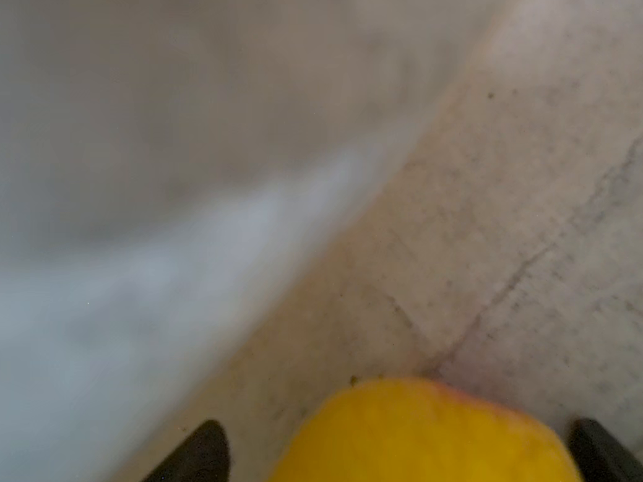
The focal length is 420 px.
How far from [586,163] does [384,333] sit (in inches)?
2.47

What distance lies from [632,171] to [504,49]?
1.53 inches

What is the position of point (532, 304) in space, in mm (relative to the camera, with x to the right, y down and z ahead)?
(49, 14, 90)

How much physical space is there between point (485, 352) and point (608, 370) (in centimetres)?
2.7

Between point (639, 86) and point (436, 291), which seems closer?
point (639, 86)

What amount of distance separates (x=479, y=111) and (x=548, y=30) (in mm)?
22

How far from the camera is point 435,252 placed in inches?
3.99

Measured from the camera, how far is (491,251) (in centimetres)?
9.4

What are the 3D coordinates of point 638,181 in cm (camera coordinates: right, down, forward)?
(6.7, -1.2, 7.7)

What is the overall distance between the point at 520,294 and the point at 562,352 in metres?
0.015

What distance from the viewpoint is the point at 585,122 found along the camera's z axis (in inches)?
3.19

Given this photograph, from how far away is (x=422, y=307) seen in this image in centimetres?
10.4

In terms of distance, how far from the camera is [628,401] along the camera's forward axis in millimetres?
82

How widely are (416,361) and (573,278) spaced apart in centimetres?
4.2

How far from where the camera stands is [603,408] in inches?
3.31

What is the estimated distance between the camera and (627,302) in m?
0.080

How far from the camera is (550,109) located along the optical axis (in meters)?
0.085

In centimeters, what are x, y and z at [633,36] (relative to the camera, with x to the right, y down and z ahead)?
(6.6, -4.1, 7.5)

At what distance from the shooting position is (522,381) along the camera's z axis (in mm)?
92
